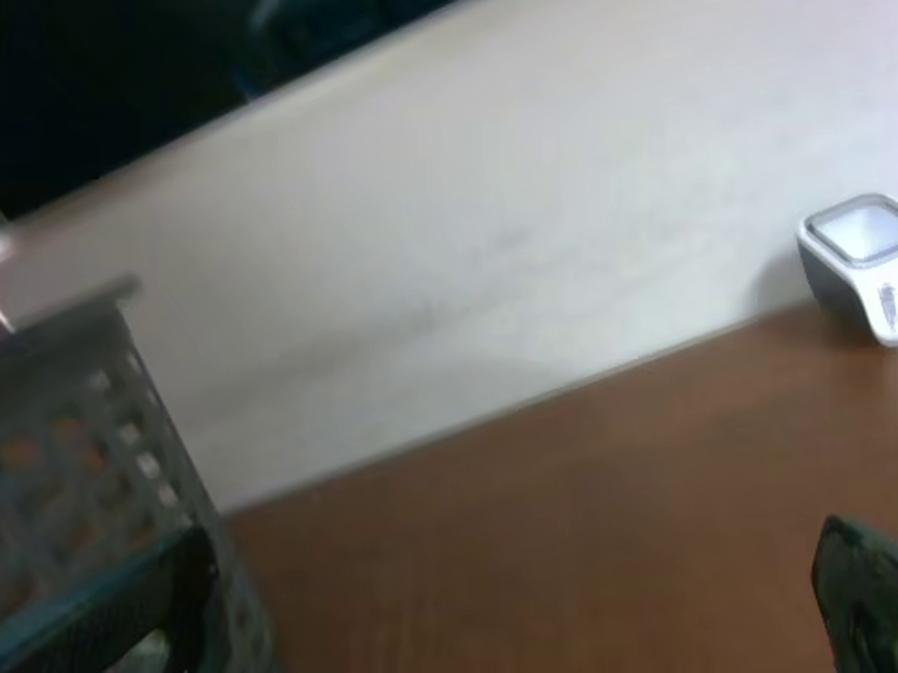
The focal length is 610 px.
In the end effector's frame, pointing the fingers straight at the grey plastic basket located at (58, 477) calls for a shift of 0.217 m left and 0.111 m down.
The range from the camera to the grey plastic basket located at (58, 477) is 0.283 m.
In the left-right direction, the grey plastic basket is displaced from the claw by 0.217 m left.
